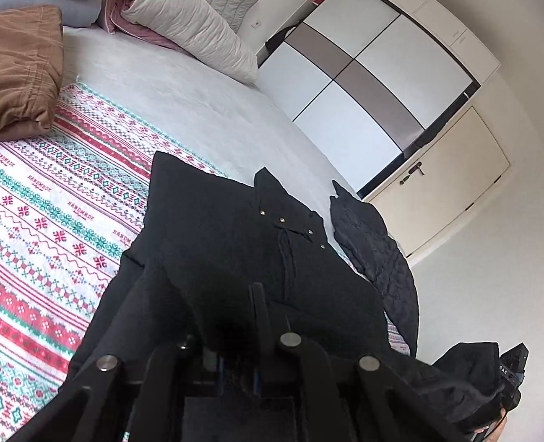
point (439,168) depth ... 2190 millimeters.
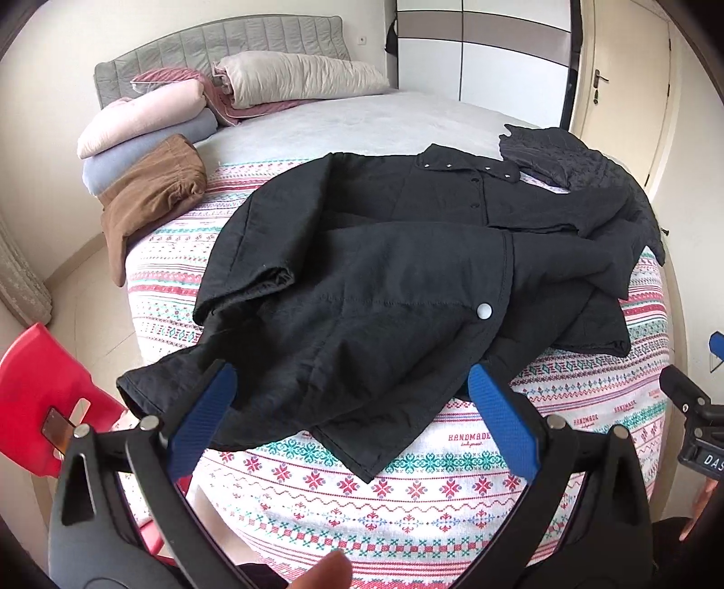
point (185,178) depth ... 502 millimeters.
